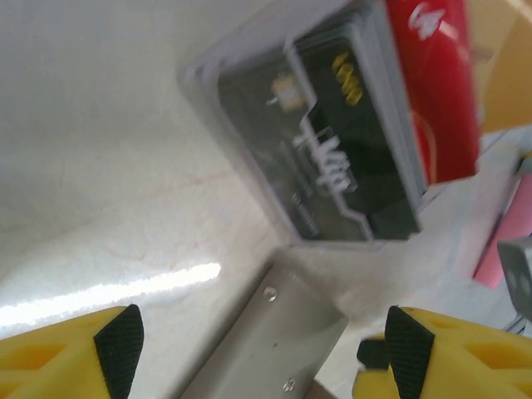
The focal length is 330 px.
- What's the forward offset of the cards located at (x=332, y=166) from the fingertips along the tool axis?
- 52mm ahead.
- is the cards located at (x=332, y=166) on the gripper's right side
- yep
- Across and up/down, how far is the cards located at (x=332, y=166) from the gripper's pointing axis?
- Move the gripper 27mm right and 28mm up.
